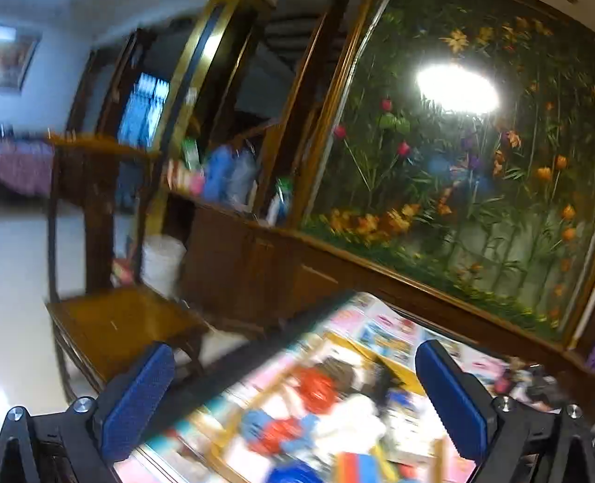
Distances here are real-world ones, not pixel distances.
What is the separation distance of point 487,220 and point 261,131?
5.244 ft

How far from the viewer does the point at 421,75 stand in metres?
1.350

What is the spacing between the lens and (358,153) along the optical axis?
155.8cm

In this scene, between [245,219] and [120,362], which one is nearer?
[120,362]

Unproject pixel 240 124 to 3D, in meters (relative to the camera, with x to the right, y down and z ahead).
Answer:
(-0.474, -0.977, 2.231)

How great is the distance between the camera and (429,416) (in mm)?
302

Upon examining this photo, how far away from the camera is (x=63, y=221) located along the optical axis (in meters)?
2.427

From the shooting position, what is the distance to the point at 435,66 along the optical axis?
4.291 ft

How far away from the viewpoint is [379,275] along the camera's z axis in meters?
1.456

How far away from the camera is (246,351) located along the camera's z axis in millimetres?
414

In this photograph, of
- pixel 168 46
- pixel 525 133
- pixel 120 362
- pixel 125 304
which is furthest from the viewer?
pixel 168 46

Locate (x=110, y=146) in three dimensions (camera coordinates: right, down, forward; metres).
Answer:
(-0.581, -0.306, 0.728)

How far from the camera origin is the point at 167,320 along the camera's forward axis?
0.841 m

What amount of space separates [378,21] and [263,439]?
6.912ft

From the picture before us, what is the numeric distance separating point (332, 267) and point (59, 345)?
1337 millimetres

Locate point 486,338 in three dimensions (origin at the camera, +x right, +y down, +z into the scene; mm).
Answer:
(998, 490, 1208)

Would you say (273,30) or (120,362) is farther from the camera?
(273,30)

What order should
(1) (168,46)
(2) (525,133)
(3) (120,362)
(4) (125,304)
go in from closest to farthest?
1. (3) (120,362)
2. (4) (125,304)
3. (2) (525,133)
4. (1) (168,46)

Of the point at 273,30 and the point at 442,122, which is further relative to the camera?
the point at 273,30

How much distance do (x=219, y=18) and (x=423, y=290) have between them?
2.480m

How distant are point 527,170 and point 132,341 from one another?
1895mm

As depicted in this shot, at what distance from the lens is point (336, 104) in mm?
1554

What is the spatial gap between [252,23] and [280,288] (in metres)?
2.233
